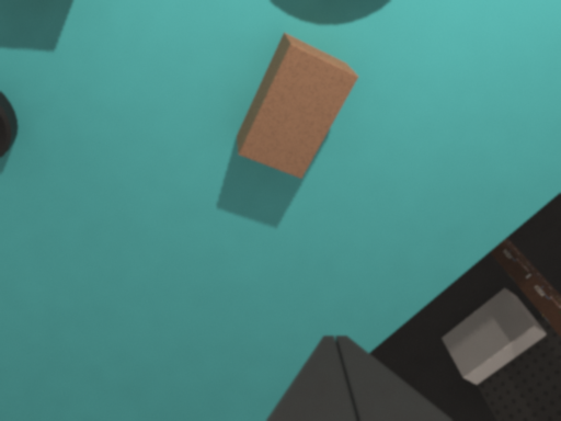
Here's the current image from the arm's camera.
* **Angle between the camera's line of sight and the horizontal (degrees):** 57
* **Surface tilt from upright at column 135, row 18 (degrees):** 90
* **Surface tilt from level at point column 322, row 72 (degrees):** 0
